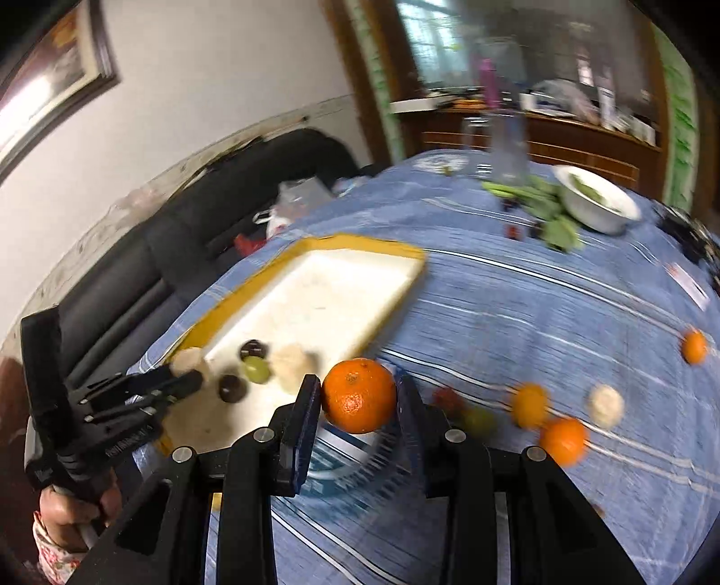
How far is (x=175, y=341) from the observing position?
31.3 cm

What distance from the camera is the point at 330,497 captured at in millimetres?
162

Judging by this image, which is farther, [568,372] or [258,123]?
[258,123]

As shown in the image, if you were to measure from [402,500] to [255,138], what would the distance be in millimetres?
1421

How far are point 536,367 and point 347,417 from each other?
17.2 cm

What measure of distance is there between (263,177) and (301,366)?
1088 mm

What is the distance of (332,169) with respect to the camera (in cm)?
124.1

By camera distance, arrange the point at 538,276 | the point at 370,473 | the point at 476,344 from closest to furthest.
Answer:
the point at 370,473, the point at 476,344, the point at 538,276

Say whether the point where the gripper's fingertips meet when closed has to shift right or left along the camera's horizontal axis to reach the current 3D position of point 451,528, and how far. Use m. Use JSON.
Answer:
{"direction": "right", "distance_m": 0.020}

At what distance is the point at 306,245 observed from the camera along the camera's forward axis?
37.5cm

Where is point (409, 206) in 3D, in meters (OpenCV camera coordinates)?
(0.089, -0.172, 0.427)

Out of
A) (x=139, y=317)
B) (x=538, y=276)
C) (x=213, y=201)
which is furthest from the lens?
(x=213, y=201)

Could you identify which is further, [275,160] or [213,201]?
[275,160]

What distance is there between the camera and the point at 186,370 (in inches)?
7.88

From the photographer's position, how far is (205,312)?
0.350 meters

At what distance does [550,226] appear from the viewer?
30.1 centimetres

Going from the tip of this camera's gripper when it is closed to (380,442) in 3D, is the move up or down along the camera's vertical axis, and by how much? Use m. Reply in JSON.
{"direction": "down", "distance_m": 0.060}

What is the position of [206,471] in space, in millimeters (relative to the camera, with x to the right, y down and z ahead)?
(-44, 48, 63)

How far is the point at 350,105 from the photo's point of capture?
4.603 feet

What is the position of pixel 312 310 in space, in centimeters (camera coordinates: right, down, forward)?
(-4.9, 0.0, 31.0)

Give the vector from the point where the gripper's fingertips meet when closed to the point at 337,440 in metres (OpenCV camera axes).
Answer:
(-0.015, 0.063, 0.065)

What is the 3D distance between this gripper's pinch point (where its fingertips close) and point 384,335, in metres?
0.107

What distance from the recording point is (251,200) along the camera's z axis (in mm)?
1024

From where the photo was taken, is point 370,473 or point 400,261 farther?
point 400,261

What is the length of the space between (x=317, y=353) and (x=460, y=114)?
1166mm

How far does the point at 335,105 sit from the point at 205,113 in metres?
0.801

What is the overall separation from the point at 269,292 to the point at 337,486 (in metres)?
0.256
